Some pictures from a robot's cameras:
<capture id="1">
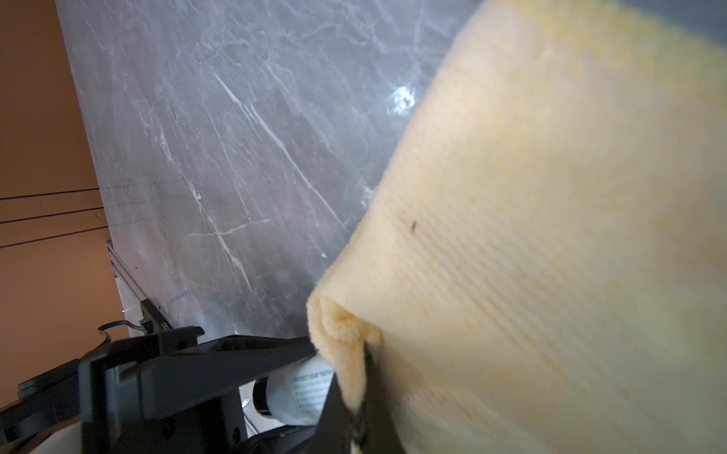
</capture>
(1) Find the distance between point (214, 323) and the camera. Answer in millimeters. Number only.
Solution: 250
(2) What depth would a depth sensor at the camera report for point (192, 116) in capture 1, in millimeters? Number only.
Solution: 188
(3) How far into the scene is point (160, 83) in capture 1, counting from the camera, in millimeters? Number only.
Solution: 209
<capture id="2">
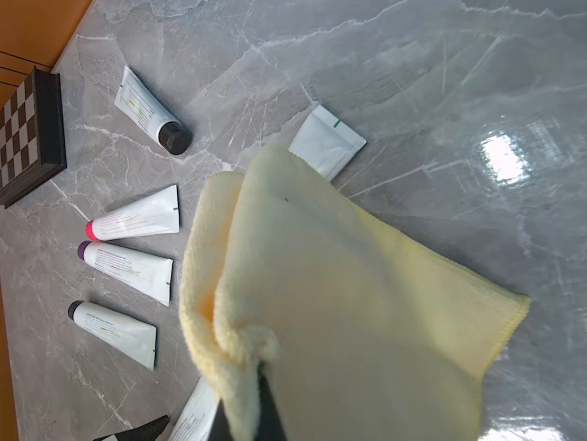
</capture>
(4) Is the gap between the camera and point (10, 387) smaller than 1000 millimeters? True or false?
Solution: True.
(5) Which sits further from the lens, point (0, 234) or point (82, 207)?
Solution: point (0, 234)
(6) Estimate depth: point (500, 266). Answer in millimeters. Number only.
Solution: 207
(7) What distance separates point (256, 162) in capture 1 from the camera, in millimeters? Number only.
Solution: 152
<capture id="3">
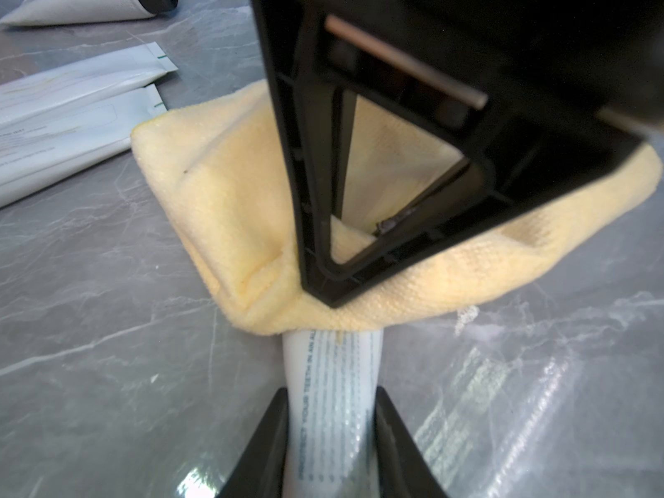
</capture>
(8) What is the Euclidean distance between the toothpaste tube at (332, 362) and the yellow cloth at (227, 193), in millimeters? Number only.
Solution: 65
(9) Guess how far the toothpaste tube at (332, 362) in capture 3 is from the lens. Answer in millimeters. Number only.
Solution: 94
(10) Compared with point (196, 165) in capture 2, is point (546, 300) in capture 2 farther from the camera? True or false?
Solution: False.
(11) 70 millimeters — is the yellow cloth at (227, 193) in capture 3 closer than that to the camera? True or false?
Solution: False.
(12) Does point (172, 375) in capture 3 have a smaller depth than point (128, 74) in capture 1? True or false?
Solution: True.
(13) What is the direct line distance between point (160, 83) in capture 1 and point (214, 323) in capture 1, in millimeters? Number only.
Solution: 204
